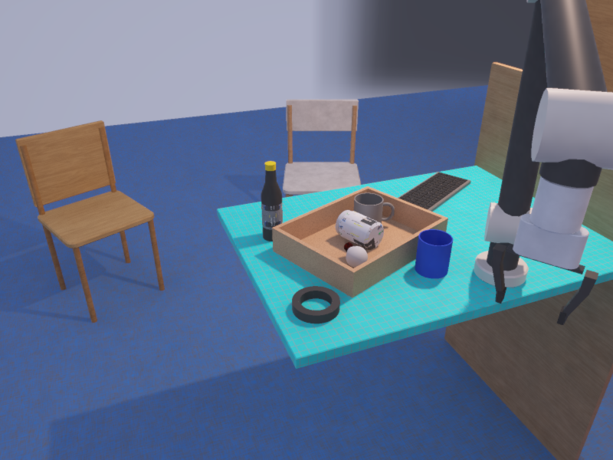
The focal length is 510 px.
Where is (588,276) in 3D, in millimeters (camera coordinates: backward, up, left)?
(-747, -68, -412)

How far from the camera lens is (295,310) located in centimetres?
117.6

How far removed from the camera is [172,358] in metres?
2.315

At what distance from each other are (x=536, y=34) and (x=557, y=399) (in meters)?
1.299

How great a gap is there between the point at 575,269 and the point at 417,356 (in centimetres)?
166.3

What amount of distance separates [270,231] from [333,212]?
20.9cm

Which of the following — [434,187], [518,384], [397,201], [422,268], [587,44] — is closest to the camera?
[587,44]

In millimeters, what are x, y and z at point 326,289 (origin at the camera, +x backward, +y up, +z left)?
(-1236, -144, -47)

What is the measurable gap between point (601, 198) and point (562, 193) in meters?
0.944

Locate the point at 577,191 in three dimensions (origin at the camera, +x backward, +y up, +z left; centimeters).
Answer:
(-69.4, 5.3, -36.8)

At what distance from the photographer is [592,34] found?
33.14 inches

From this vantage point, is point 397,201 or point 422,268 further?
point 397,201

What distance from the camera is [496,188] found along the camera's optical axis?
5.906 feet

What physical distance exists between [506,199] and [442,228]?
0.836 feet

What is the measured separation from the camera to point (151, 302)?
2.675 meters

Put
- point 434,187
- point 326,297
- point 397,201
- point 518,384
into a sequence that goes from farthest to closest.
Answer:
1. point 518,384
2. point 434,187
3. point 397,201
4. point 326,297

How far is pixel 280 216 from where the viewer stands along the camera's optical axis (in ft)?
4.778

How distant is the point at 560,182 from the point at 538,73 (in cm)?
53.5

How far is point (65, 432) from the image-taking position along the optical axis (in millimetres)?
1966

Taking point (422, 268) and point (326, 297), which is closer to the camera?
point (326, 297)

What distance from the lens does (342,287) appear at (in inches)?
49.63

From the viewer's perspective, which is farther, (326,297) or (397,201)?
(397,201)

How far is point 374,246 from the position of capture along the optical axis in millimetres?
1428
